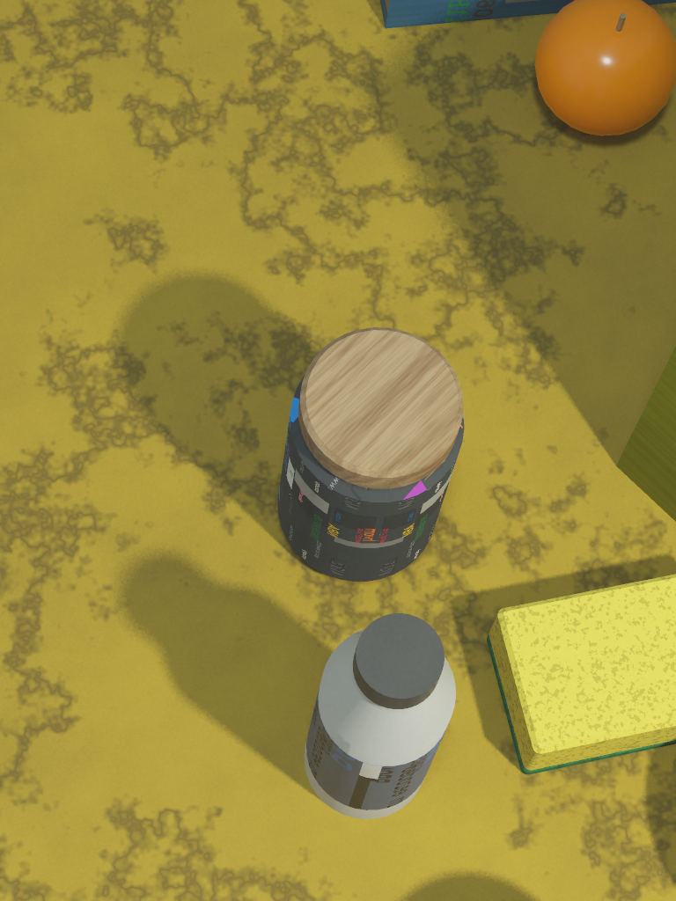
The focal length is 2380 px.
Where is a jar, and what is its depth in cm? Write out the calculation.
Position in the image: (370, 453)
Edge pixels: (288, 428), (449, 480)
Apparent span = sqrt((449 - 288)**2 + (480 - 428)**2) = 169 px
True span ~ 6.2 cm
Distance = focal length * true span / apparent span = 2380 * 6.2 / 169 = 87.3 cm
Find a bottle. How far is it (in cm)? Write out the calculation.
Position in the image: (379, 717)
Edge pixels: (318, 695), (442, 736)
Apparent span = sqrt((442 - 318)**2 + (736 - 695)**2) = 131 px
True span ~ 4.6 cm
Distance = focal length * true span / apparent span = 2380 * 4.6 / 131 = 83.6 cm
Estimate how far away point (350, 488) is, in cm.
86.2
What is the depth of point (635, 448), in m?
0.954
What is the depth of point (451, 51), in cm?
104.8
